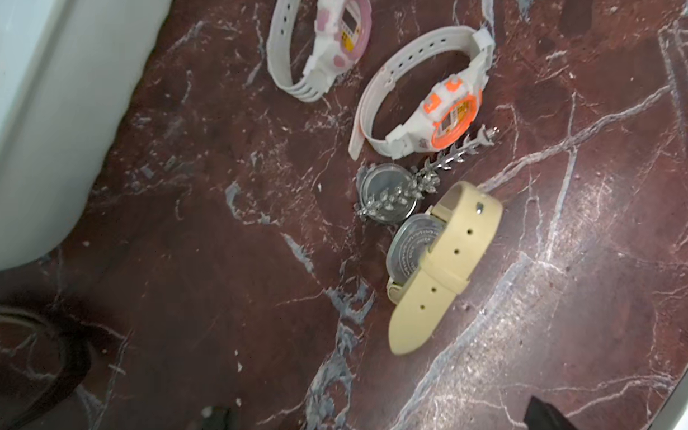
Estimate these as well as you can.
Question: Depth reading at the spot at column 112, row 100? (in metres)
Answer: 0.171 metres

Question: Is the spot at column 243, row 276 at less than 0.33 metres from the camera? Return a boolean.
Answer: true

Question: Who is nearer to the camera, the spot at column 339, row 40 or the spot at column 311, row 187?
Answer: the spot at column 339, row 40

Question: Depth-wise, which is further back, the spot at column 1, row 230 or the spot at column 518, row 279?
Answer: the spot at column 518, row 279

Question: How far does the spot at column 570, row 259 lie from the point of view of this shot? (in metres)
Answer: 0.167 metres

